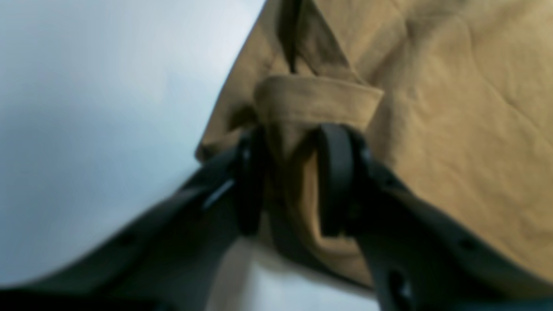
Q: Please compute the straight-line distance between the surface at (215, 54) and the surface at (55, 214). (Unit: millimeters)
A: 103 mm
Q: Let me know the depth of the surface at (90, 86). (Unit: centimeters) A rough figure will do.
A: 13 cm
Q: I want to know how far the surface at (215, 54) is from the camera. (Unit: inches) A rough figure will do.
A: 6 in
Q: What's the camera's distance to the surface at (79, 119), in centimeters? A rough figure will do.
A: 12 cm
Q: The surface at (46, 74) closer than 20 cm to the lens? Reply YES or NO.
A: YES
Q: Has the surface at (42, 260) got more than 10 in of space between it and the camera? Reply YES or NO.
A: NO
